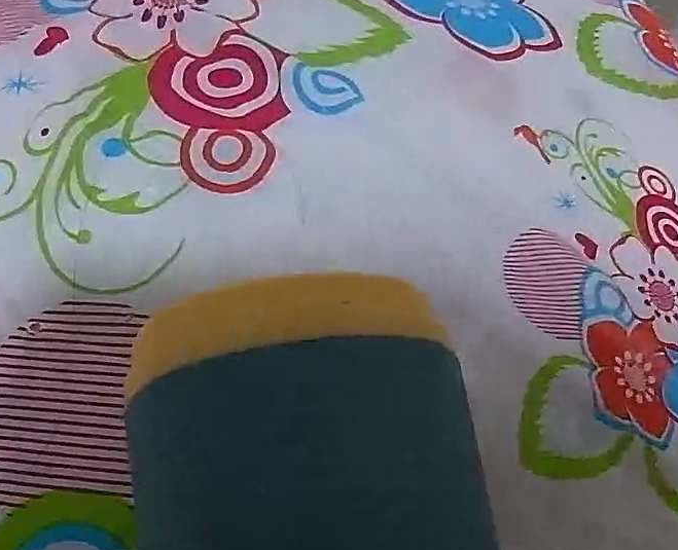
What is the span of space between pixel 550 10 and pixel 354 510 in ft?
0.90

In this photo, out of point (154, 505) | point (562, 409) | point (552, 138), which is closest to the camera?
point (154, 505)

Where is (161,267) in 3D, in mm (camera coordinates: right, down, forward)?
(-49, -3, 170)

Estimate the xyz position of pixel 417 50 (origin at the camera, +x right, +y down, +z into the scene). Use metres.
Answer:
(0.030, -0.090, 0.239)

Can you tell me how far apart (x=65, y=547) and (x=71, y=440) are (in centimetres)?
2.7

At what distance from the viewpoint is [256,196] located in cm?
18.7

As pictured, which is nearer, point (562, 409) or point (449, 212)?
point (562, 409)

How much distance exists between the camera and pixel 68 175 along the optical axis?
18.4 centimetres

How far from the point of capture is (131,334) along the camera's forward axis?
158 mm

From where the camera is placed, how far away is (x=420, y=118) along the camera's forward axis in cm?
21.7

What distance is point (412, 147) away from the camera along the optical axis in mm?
208

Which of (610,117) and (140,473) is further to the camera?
(610,117)

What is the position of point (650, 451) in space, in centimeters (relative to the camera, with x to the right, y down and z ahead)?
(9.1, 4.8, 16.3)

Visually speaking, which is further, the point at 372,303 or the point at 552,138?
the point at 552,138

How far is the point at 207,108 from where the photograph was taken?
0.672ft

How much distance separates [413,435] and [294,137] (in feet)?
0.42

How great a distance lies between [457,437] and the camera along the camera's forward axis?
4.17 inches

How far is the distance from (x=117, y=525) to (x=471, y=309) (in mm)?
111

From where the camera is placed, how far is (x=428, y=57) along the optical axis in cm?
23.8

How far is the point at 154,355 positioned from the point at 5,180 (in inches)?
4.46

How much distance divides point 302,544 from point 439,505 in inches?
0.93

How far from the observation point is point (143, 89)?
206 millimetres

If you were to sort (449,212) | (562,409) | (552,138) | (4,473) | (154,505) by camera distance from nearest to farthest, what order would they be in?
(154,505) < (4,473) < (562,409) < (449,212) < (552,138)
